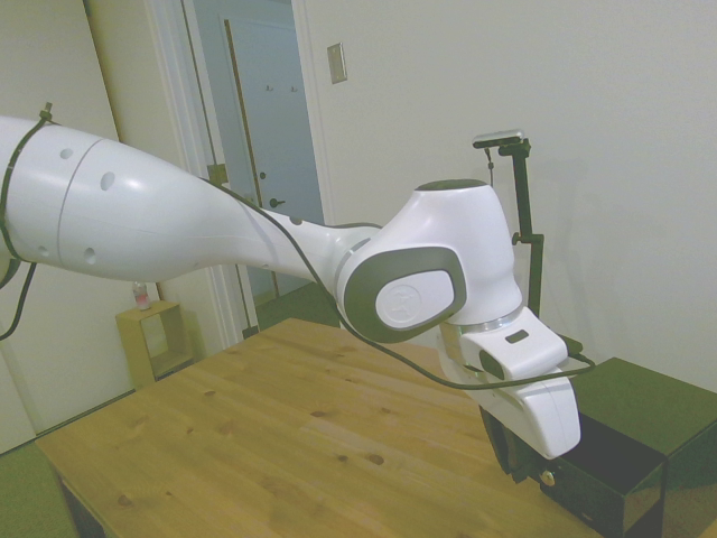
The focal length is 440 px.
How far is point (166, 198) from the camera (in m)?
0.329
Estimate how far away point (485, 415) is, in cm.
50.3
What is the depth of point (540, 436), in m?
0.382
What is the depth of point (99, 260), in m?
0.321
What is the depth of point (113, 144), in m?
0.332
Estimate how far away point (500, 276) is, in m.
0.400
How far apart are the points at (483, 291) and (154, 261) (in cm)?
28.0
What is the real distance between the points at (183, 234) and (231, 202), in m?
0.082
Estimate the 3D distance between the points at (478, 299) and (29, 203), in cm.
35.8
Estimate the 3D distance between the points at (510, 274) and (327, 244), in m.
0.190
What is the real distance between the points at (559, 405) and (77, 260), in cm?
40.1
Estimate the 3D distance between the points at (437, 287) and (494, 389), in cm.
14.5
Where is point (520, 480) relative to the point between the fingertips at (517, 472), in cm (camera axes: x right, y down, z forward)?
-0.4, -0.1, -2.1
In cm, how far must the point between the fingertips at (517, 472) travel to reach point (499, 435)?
5.0
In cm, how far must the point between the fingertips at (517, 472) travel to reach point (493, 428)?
6.3
